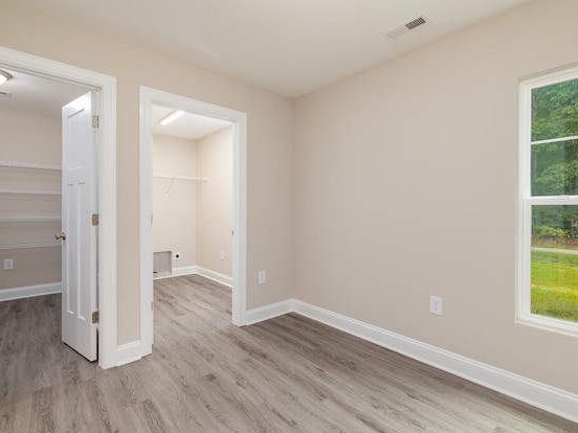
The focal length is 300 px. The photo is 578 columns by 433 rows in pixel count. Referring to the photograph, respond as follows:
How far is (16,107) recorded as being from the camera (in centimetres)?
394

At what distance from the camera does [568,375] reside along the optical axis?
5.86 ft

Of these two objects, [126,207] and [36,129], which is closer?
[126,207]

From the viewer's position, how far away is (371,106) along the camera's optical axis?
9.16 ft

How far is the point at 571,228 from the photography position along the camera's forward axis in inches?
73.7

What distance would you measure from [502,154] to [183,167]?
4817 mm

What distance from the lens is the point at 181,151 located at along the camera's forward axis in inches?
213

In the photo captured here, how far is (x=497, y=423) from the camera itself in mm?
1736

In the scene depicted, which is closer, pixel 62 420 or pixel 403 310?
pixel 62 420

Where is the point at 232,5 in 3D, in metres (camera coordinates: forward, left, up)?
(1.93, 0.36, 1.36)

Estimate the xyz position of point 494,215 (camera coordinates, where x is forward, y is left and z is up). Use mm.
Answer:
(2059, -1410, 4)

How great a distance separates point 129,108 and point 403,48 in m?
2.26

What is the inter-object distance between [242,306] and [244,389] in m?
1.13

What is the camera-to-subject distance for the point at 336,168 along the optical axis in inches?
123

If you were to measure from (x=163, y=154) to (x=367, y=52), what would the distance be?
3.92 metres

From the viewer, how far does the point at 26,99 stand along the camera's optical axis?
3.66m

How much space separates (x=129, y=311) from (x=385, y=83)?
2906mm

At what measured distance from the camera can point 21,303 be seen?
386 cm

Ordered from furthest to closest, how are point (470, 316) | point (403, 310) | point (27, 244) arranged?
point (27, 244) → point (403, 310) → point (470, 316)

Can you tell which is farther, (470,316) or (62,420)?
(470,316)

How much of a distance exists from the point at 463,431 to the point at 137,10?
326cm

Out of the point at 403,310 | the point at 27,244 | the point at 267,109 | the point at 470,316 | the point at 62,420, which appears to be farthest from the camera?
the point at 27,244

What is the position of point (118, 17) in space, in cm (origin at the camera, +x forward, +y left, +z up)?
(204, 117, 137)
